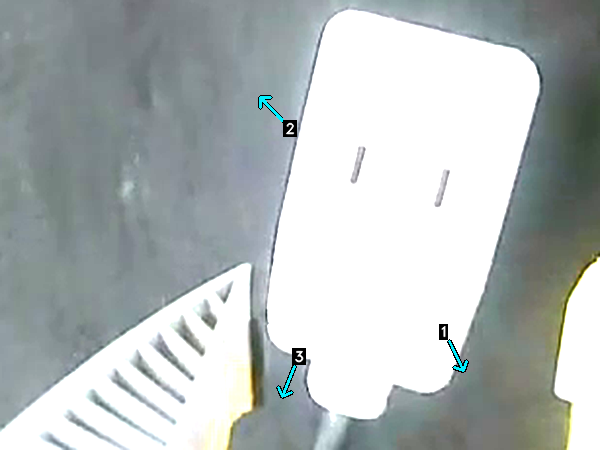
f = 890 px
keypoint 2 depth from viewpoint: 148 mm
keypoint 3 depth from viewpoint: 153 mm
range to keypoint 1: 147 mm
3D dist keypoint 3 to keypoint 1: 31 mm
